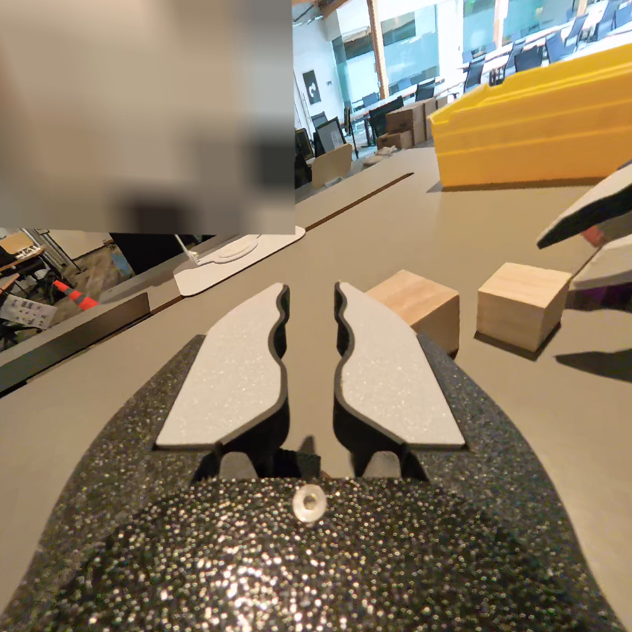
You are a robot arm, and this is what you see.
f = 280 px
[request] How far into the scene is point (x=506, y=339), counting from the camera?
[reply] 198 millimetres
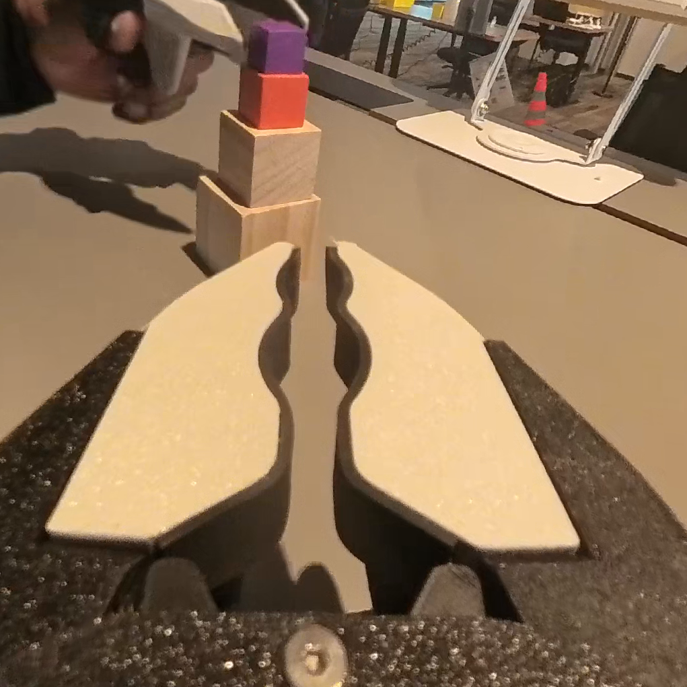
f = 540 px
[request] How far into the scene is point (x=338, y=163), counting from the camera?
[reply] 467 millimetres
